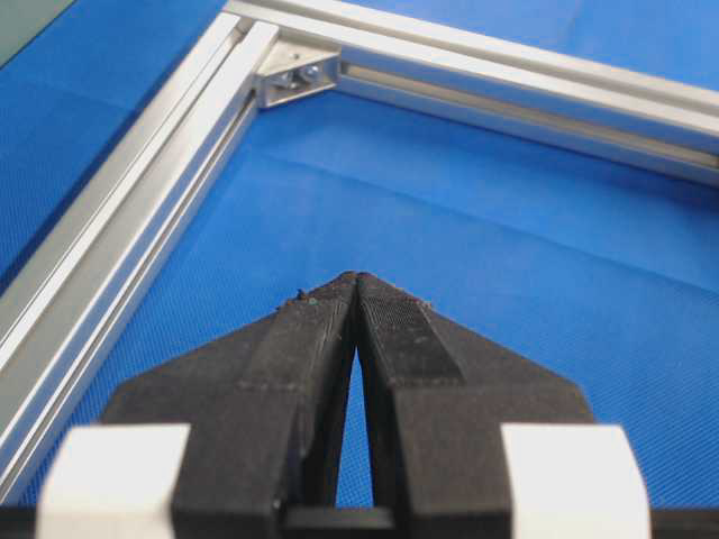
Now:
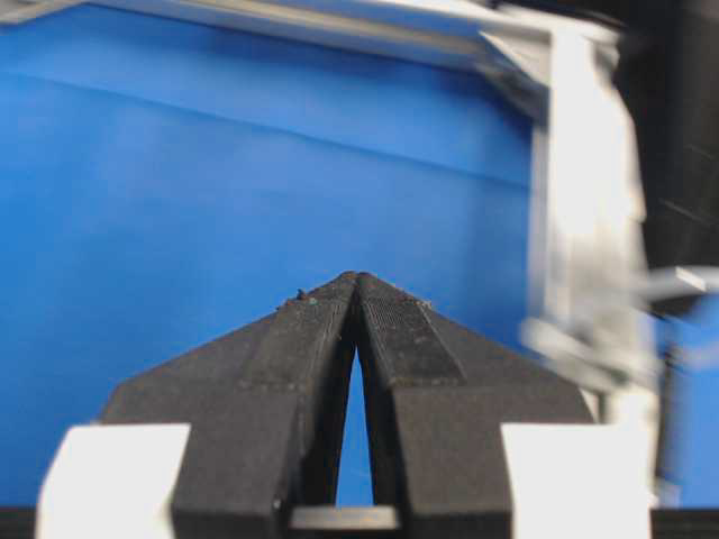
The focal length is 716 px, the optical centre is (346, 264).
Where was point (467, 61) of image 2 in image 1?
[705, 173]
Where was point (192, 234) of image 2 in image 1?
hidden
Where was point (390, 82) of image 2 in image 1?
[623, 188]
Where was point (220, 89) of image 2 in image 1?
[456, 182]
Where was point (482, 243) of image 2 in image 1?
out of view
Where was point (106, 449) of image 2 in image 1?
on the gripper
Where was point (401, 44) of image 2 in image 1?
[638, 151]
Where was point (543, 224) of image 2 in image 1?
out of view
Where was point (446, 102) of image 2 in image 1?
[681, 213]
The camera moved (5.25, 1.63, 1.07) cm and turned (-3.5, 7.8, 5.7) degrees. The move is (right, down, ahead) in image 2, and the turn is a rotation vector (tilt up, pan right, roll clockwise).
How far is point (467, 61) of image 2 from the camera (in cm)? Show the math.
In image 1: (705, 173)
Lens distortion: small
Without the rotation = (705, 173) rotated by (3.5, -7.8, -5.7) degrees = (581, 105)
Disparity in x = 581 − 467 = 114 px
Pixels from centre = 581 − 346 = 235 px
Depth = (focal length × move right − pixels from centre × move ahead) ÷ disparity = (716 × 5.25 − 235 × 1.07) ÷ 114 = (3759 − 251.45) ÷ 114 = 3507.55 ÷ 114 = 30.8 cm
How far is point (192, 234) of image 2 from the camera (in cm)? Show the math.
In image 1: hidden, so can't triangulate
Estimated depth ≈ 25.0 cm
